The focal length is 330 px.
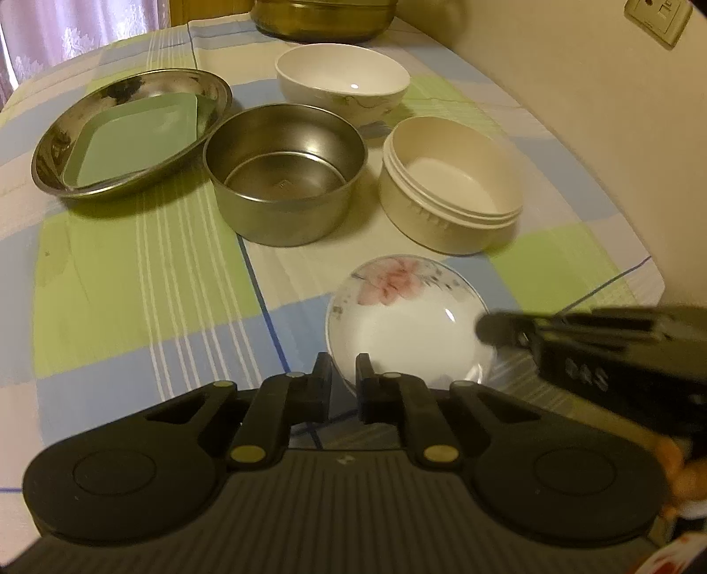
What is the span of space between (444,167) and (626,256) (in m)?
0.26

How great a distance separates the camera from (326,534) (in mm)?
40

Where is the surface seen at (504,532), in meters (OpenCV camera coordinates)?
(0.026, 0.041, 0.036)

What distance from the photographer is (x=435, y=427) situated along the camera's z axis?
0.231ft

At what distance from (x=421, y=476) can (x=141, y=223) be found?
0.25 metres

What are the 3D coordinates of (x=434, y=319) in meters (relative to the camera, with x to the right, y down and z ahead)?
(0.054, 0.024, 0.193)

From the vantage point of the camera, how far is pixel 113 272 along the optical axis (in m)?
0.19

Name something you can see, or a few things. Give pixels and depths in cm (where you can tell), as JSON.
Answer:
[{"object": "white ceramic bowl", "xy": [342, 84], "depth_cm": 29.6}, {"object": "socket", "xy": [658, 17]}, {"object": "steel bowl", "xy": [285, 172], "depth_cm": 25.7}, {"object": "cream ribbed bowl", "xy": [450, 186], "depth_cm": 28.6}, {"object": "pink flower", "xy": [394, 282], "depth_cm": 19.4}, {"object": "steel plate", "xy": [61, 132]}]

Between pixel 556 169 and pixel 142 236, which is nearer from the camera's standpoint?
pixel 142 236

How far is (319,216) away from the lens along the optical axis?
0.21 metres

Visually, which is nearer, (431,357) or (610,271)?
(431,357)

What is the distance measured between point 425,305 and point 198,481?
0.17 m

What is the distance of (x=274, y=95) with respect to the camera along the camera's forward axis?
326 millimetres

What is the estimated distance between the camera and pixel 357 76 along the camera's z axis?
29.6cm

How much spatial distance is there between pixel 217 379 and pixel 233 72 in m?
0.38

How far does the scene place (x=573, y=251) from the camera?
27.4 centimetres

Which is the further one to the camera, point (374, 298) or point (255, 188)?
point (255, 188)

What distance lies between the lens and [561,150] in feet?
1.24
